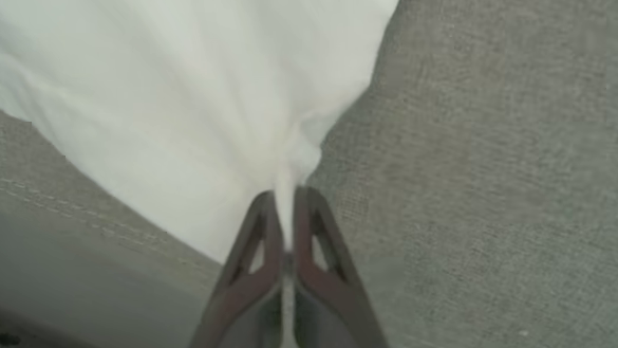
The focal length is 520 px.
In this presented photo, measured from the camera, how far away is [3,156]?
0.190m

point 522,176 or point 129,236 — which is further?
point 129,236

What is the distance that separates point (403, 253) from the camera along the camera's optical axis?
0.589ft

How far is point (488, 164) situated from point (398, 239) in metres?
0.038

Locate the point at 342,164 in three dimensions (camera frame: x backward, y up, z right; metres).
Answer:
(-0.175, 0.003, 0.011)

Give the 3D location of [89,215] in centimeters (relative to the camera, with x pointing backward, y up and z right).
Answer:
(-19.2, -1.6, -8.3)

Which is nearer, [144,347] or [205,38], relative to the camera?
[205,38]

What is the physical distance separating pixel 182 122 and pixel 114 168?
0.98 inches

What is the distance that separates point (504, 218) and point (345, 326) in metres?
0.115

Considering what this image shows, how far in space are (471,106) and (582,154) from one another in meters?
0.037

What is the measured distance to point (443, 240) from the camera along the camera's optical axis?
6.97 inches

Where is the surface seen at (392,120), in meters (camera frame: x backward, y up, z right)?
(-0.171, 0.017, 0.027)

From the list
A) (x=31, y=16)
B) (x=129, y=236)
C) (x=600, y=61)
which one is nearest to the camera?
(x=31, y=16)

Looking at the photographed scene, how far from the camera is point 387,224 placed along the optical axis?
0.583 ft

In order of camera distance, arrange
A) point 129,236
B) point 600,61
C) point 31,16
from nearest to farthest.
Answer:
point 31,16, point 600,61, point 129,236

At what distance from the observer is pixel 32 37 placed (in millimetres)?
143

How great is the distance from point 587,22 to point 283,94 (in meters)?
0.098

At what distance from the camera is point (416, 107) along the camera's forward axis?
0.170m

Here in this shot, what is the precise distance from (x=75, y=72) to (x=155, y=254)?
78 millimetres

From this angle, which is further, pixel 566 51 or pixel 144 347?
pixel 144 347

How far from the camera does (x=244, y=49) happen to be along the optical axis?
0.475 ft

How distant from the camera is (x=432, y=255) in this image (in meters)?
0.179

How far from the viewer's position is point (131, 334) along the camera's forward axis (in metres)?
0.205
